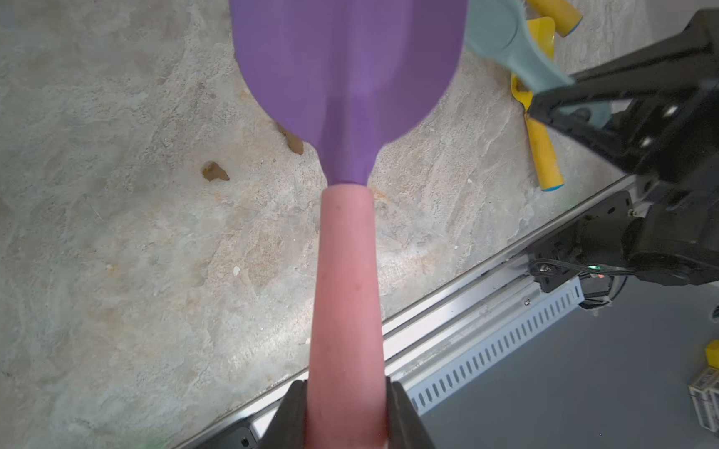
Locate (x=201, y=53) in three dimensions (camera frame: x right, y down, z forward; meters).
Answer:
(-0.153, -0.154, 0.270)

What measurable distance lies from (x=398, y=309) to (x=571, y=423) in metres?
0.35

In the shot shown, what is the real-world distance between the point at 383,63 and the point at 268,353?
0.29 m

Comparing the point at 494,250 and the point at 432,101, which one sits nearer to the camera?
the point at 432,101

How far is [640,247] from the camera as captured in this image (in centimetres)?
32.8

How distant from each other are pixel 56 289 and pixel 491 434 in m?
0.53

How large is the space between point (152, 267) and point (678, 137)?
1.350ft

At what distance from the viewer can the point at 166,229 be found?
10.46 inches

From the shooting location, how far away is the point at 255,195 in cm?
28.9

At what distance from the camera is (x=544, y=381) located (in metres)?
0.42

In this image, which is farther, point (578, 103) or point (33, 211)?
point (33, 211)

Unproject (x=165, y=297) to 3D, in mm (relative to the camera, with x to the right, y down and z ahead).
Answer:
(-192, 67, 267)

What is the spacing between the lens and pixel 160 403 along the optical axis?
26.8cm

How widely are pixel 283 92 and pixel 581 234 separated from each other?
0.45 m

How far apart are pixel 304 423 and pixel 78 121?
0.32 metres

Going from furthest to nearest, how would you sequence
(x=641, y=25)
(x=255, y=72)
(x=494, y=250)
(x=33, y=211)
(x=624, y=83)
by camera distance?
(x=641, y=25)
(x=494, y=250)
(x=33, y=211)
(x=624, y=83)
(x=255, y=72)

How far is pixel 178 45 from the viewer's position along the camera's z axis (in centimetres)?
26.4

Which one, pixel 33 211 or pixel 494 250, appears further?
pixel 494 250

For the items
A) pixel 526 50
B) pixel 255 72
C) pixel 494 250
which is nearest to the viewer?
pixel 255 72

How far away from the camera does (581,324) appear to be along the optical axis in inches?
17.13

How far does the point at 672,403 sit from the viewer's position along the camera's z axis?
50.7cm

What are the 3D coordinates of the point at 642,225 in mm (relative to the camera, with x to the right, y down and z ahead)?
(332, 2, 341)

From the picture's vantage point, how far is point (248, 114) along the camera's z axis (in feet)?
0.93
